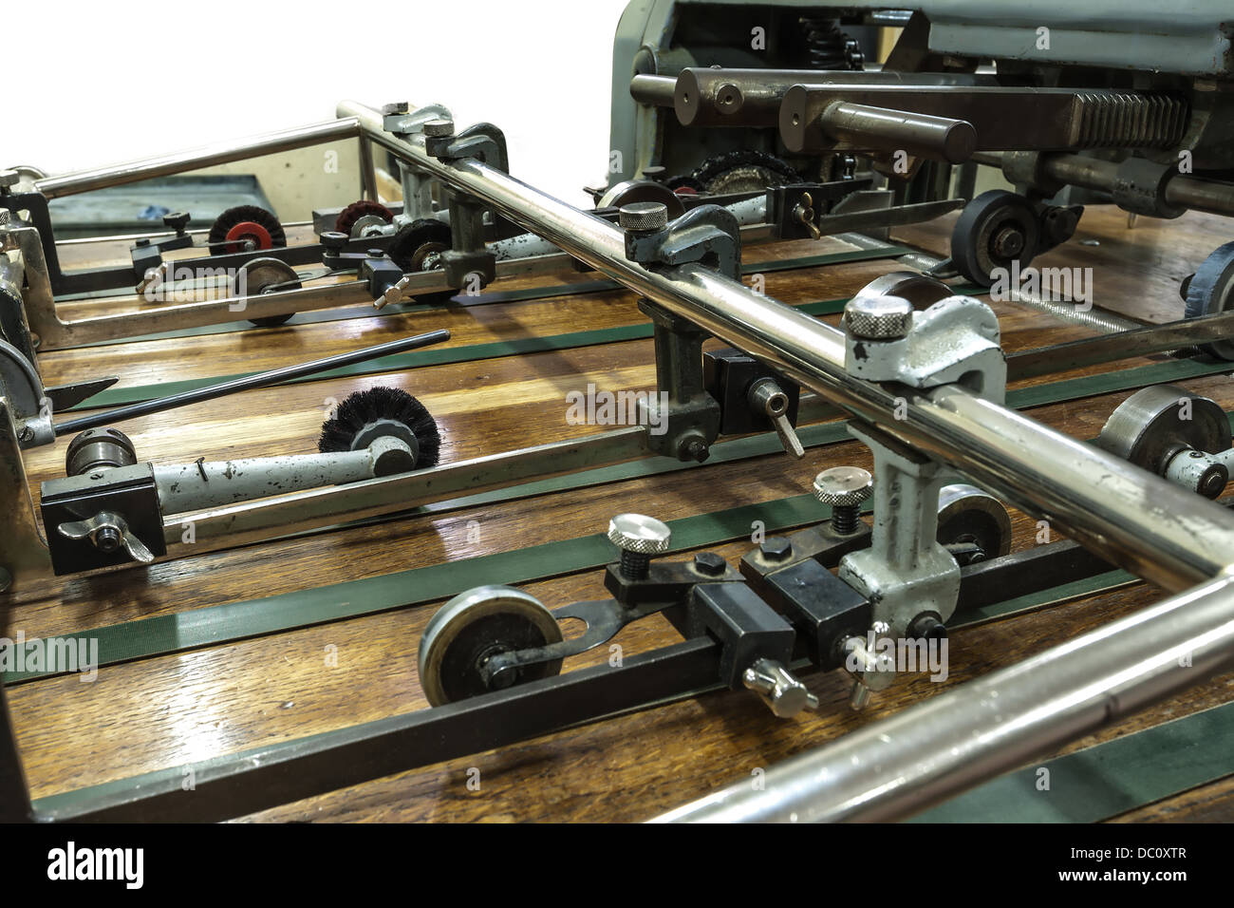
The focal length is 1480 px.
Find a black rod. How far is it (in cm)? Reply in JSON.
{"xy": [248, 385], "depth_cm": 79.3}
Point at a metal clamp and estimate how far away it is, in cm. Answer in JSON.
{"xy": [925, 344], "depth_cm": 53.4}
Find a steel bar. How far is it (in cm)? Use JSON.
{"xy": [390, 745], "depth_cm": 51.4}
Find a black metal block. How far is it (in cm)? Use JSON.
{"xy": [819, 608], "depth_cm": 55.1}
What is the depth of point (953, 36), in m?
1.106
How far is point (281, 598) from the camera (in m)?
0.669
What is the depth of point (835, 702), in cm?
60.3
